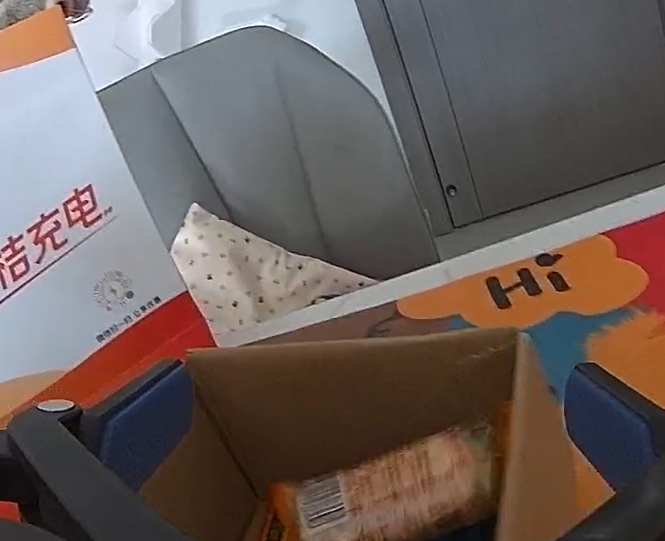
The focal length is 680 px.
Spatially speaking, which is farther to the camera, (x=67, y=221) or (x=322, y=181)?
(x=322, y=181)

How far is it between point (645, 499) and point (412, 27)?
70.59 inches

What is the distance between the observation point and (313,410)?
282 mm

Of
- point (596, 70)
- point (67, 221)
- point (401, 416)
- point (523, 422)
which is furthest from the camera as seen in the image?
point (596, 70)

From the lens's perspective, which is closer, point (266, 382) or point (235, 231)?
point (266, 382)

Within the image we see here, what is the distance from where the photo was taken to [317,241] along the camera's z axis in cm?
91.8

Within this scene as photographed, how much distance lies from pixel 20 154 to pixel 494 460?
0.903 ft

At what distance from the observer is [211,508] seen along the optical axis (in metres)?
0.293

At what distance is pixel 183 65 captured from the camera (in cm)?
87.8

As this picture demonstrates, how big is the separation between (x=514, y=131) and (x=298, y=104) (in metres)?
1.138

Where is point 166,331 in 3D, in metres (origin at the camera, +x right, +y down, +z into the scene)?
(-0.101, 0.038, 0.406)

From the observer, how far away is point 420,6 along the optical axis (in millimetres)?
1693

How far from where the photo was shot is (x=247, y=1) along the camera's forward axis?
169.2cm

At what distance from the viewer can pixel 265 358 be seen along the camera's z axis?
0.276m

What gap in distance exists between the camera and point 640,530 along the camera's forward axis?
0.205 feet

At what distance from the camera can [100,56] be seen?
5.759 ft

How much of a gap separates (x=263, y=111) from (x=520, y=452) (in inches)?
29.72

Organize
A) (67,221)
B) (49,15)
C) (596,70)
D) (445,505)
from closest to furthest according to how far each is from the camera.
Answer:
(445,505) < (49,15) < (67,221) < (596,70)

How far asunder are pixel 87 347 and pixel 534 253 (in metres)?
0.299

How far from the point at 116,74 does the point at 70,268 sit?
5.145 ft

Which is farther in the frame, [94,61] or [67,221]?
[94,61]

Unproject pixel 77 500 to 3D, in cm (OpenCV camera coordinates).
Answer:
(-2.9, 2.6, 7.0)

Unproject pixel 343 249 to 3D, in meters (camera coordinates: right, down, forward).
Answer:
(0.015, -0.028, 0.917)
